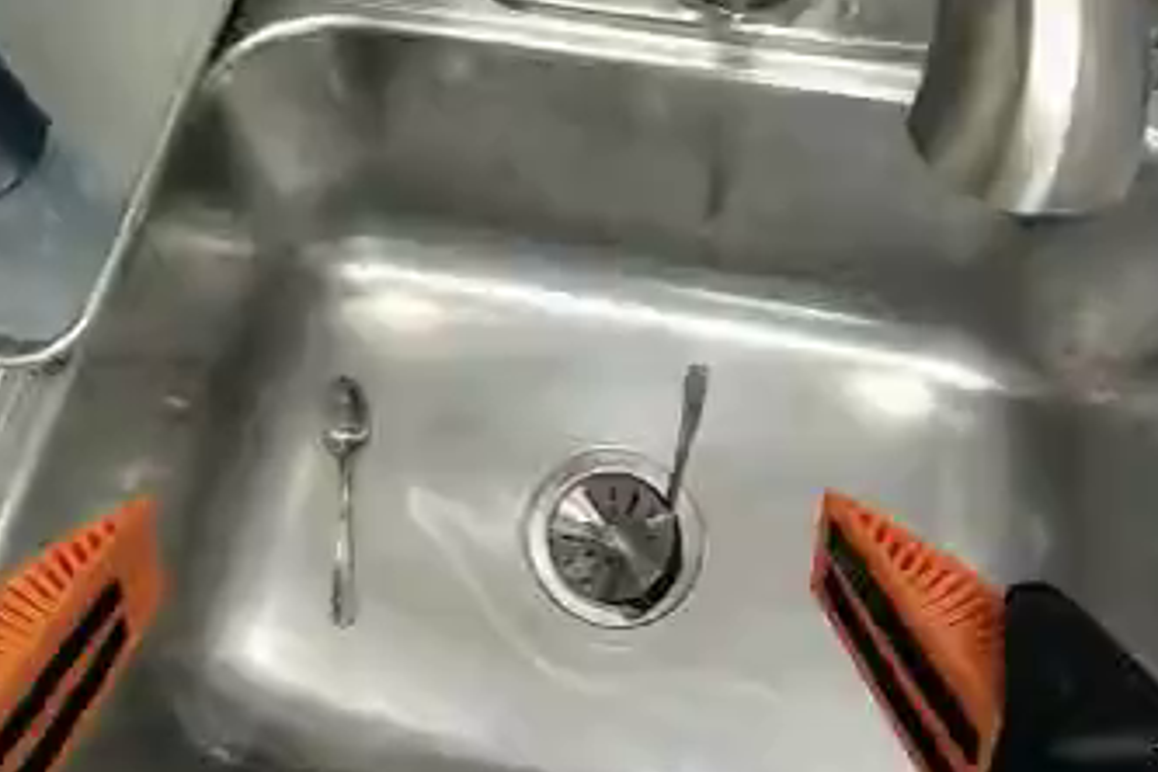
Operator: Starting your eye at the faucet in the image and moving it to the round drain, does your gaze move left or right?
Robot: Left.
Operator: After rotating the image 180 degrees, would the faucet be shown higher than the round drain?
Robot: No.
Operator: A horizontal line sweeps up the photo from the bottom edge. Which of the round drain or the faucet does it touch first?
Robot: The round drain.
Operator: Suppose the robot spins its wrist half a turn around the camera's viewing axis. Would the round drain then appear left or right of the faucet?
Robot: Right.
